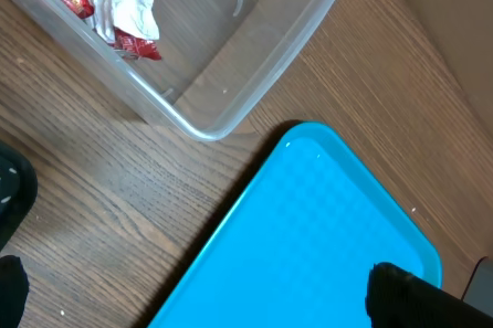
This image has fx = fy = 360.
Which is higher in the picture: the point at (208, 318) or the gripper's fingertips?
the gripper's fingertips
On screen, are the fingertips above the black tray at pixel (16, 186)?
no
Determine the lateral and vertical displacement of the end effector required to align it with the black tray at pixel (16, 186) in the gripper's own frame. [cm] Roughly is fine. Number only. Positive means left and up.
(12, -6)
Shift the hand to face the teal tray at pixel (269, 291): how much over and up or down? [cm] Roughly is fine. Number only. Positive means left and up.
(-7, -20)
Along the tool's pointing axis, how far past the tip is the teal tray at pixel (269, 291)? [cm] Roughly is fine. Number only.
17
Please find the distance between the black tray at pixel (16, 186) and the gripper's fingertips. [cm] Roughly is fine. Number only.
19
